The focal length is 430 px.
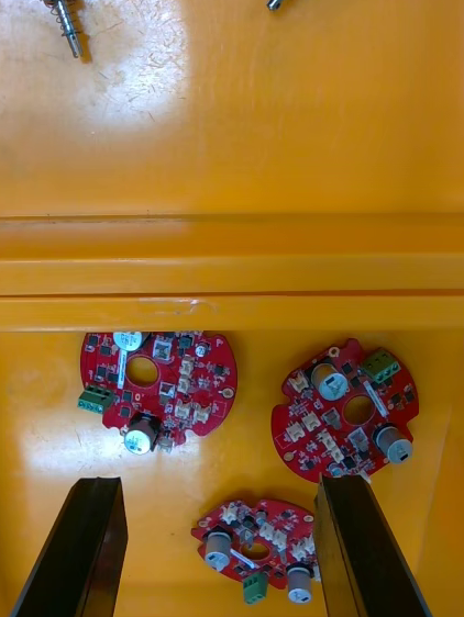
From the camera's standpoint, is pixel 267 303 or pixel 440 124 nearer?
pixel 267 303

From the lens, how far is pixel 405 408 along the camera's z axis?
0.27m

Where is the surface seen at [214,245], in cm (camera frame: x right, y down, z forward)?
(-0.7, -2.6, 17.8)

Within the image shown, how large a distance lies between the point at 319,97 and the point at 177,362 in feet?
0.51

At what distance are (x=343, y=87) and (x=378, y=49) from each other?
0.87 inches

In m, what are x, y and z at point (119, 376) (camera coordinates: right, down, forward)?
(-0.065, 0.039, 0.249)

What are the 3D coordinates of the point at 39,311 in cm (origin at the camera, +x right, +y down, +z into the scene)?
(-7.7, 0.1, 17.1)

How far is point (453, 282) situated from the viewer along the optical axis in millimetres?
171

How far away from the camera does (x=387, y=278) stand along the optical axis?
6.70 inches

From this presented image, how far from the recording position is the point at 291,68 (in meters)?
0.20

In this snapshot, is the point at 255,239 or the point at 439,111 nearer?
the point at 255,239

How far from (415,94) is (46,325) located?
19.9cm

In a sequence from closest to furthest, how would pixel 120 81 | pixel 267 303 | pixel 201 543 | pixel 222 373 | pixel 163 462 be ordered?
pixel 267 303 < pixel 120 81 < pixel 222 373 < pixel 163 462 < pixel 201 543

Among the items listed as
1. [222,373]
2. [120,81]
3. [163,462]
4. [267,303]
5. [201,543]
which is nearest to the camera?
[267,303]

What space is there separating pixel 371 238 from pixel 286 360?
9.5 centimetres

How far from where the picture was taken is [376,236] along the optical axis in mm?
189

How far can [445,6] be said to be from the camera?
189 mm

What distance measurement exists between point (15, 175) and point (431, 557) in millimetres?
354

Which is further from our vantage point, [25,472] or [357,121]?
[25,472]

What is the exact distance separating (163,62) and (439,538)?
332 mm

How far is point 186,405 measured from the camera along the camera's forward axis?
0.813 ft

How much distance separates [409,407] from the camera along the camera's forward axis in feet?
0.87

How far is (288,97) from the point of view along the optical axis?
0.664 ft
